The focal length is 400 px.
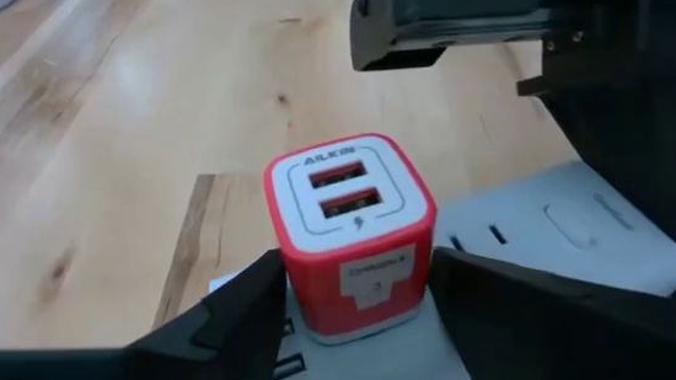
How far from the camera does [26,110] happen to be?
0.646 feet

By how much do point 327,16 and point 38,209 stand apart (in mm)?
175

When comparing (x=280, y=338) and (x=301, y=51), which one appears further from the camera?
(x=301, y=51)

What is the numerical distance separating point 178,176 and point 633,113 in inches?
6.18

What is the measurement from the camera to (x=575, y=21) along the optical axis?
111 mm

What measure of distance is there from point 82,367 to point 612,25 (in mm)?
132

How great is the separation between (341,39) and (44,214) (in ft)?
0.533

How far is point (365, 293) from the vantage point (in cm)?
8.9

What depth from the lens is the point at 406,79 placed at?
193 mm

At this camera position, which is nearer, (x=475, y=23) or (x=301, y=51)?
(x=475, y=23)

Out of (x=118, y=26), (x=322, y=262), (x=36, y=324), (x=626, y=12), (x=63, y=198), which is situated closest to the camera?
(x=322, y=262)

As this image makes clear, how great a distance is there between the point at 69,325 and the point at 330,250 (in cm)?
10.6

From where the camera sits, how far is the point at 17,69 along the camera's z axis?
0.720 feet

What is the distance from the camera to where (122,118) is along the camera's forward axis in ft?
0.618

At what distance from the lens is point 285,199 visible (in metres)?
0.086

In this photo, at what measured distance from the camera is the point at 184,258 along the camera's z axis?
0.461 ft

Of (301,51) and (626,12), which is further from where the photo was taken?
(301,51)

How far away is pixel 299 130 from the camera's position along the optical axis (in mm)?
176

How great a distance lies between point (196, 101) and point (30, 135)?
0.082m

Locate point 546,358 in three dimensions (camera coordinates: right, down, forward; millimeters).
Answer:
(33, 26, 63)

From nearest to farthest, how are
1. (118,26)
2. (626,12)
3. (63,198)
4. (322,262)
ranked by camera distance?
(322,262) < (626,12) < (63,198) < (118,26)

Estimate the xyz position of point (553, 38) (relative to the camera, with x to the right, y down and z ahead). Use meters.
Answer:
(0.065, -0.046, 0.123)

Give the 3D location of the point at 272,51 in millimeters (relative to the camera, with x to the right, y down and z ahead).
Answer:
(-36, -74, 213)
